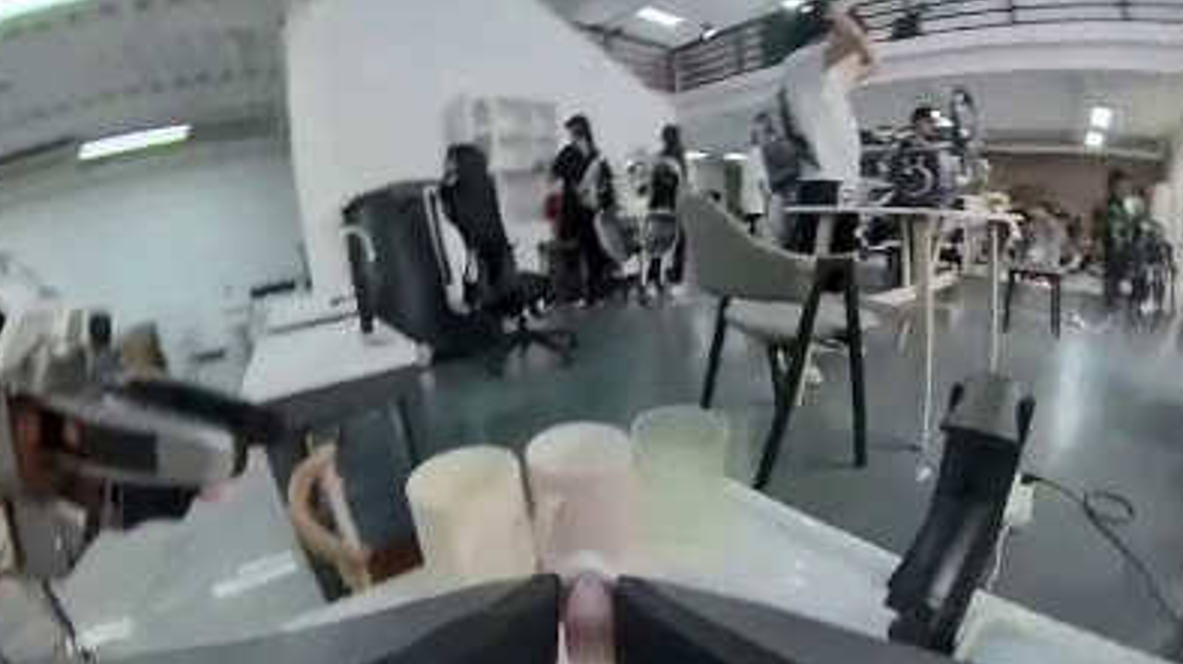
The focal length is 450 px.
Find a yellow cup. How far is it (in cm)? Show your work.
Location: (466, 509)
Endpoints: (414, 526), (527, 506)
Size in the image = sqrt((527 - 414)^2 + (526 - 506)^2) = 115 px
True size: about 8.0 cm
Distance from the camera = focal length * true size / size in the image = 450 * 8.0 / 115 = 31.3 cm
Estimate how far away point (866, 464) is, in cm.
126.3
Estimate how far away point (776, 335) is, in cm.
117.1
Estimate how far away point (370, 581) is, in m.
0.55
